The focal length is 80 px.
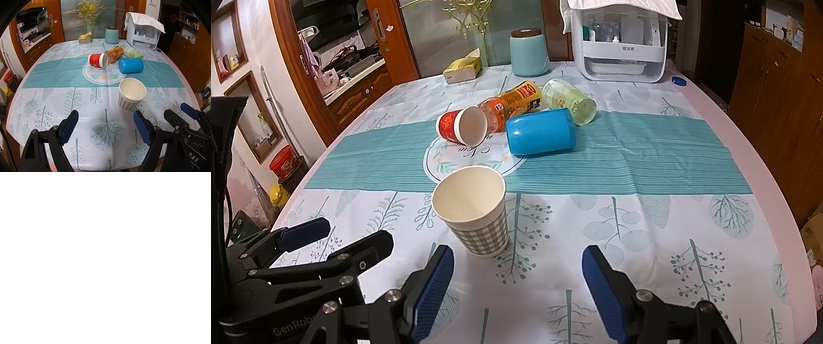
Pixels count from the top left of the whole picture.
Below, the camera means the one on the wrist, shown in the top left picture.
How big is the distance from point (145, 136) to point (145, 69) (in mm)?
384

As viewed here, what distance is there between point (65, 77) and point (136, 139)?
35.2cm

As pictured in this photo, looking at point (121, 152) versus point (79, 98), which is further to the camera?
point (79, 98)

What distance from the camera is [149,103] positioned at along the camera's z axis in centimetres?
25.7

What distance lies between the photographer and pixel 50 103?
9.66 inches

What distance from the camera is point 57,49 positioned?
53.8 centimetres

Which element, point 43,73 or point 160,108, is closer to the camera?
point 160,108

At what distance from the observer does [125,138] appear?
0.619 feet

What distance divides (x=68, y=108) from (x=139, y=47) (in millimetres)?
641

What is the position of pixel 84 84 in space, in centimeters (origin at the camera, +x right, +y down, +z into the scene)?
(-7.9, -2.1, 30.4)

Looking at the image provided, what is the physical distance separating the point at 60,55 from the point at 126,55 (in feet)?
1.38

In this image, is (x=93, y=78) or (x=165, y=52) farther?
(x=165, y=52)

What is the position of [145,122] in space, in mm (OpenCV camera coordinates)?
(46, 37, 80)

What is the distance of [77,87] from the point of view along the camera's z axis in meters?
0.29

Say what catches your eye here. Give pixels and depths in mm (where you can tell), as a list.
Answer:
- tissue box (84, 38): 540 mm
- blue plastic cup (130, 65): 314 mm
- blue cap (159, 50): 577 mm
- cloth (145, 20)
- teal canister (111, 35): 511 mm
- grey-checked paper cup (129, 95)

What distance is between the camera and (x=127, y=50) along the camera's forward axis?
0.40 metres

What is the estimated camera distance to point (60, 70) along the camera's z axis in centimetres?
35.3

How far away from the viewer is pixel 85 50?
48.2cm
